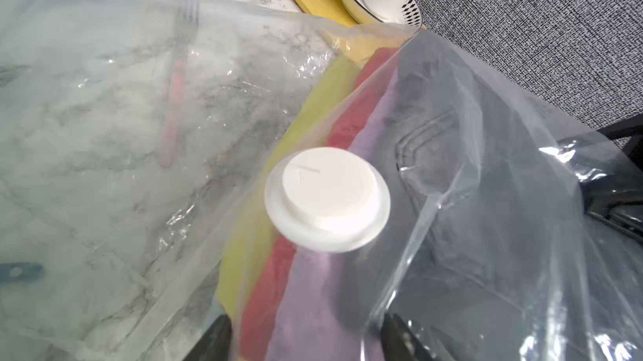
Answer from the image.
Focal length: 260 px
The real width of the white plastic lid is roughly 1.7 in.
